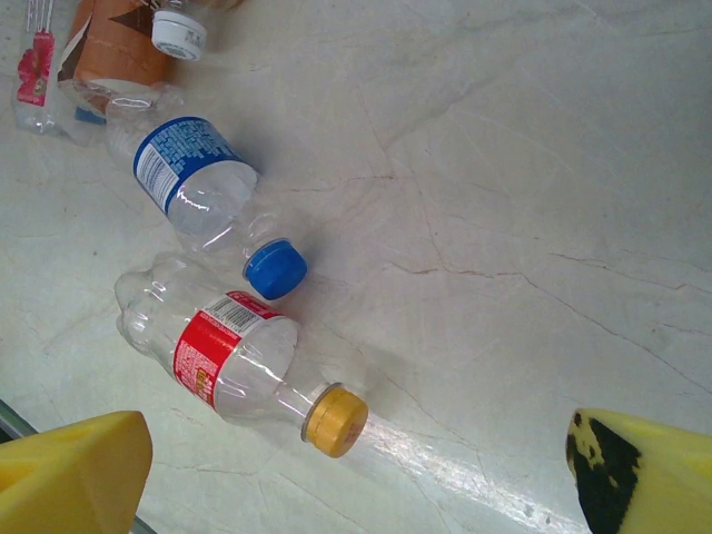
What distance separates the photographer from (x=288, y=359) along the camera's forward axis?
0.22 metres

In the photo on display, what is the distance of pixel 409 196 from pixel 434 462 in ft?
0.44

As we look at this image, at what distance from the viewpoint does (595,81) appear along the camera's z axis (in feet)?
0.62

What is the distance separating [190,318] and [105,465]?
0.518 feet

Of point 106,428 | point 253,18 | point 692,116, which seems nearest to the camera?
point 106,428

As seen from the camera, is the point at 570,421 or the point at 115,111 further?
the point at 115,111

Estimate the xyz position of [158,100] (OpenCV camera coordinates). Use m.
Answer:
(-0.117, -0.103, 0.265)

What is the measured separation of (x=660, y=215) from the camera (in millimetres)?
176

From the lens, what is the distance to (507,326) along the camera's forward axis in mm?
203

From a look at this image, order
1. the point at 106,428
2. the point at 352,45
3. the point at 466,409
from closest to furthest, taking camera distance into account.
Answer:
1. the point at 106,428
2. the point at 466,409
3. the point at 352,45

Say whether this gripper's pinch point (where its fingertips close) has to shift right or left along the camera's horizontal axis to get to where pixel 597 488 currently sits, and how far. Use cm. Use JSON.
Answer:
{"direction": "right", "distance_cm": 4.6}

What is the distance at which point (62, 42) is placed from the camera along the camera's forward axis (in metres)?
0.30

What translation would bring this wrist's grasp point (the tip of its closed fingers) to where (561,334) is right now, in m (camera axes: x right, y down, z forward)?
(0.091, -0.006, 0.099)

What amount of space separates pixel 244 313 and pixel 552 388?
0.15 m

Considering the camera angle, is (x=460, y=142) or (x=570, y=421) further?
(x=460, y=142)

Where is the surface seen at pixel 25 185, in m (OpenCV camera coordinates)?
(-0.314, -0.080, 0.417)

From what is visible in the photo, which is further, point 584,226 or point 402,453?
point 402,453

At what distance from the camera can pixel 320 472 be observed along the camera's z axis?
9.78 inches

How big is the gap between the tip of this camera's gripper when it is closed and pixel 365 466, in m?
0.16

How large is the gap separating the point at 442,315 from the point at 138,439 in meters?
0.16

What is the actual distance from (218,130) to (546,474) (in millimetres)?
276

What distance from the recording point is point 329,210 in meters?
0.25

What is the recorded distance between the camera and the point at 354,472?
0.782ft

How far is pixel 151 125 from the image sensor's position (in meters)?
0.25

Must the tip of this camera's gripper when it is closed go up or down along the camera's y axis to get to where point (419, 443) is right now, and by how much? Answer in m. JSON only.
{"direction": "down", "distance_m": 0.054}

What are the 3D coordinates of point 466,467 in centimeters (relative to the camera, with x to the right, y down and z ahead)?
(5.6, 9.6, 21.0)

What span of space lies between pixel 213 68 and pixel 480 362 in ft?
0.85
